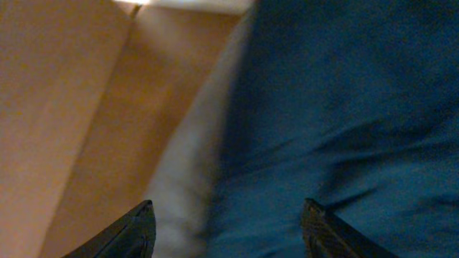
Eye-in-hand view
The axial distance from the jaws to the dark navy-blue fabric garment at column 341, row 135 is 8 cm.
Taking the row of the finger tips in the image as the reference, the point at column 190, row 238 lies below it.
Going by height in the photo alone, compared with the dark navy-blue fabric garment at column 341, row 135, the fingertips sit lower.
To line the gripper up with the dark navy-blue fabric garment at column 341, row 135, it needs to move 8 cm right.
